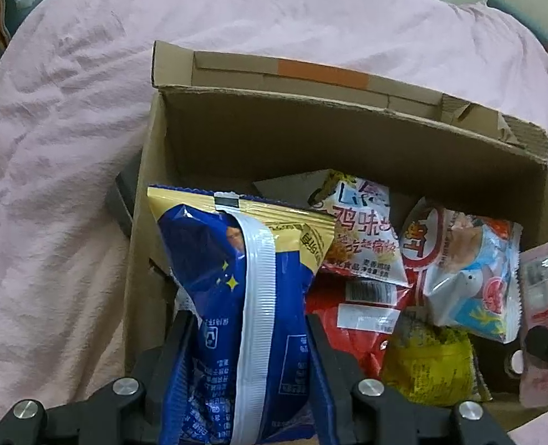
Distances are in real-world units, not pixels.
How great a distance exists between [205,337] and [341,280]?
12.0cm

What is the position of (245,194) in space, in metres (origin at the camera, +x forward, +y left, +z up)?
(0.250, 0.021, 0.021)

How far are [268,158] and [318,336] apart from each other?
14.5cm

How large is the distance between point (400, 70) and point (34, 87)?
52.3 cm

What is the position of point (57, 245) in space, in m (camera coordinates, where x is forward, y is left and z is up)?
(0.235, 0.173, -0.017)

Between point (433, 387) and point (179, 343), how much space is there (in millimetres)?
175

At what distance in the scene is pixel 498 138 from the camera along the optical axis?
0.253 m

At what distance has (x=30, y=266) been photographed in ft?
0.721

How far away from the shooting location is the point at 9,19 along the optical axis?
9.10 inches

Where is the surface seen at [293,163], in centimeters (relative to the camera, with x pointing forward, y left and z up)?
(22.9, -1.4, 4.0)

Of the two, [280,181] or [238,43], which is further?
[238,43]

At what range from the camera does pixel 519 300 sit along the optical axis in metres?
0.175

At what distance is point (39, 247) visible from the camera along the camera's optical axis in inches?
9.04

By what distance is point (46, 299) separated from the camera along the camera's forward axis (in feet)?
0.688

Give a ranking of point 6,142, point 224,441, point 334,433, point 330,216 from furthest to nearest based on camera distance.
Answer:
point 6,142, point 330,216, point 224,441, point 334,433

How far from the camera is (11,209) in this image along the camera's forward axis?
0.772ft

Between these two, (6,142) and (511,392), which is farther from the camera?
(6,142)

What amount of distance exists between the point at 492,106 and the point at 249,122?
566 millimetres

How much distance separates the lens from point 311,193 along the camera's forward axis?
212mm

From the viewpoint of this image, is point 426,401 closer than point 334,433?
No

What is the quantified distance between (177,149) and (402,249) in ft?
0.524

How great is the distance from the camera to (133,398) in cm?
6.7

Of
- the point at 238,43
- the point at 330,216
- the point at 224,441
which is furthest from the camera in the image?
the point at 238,43
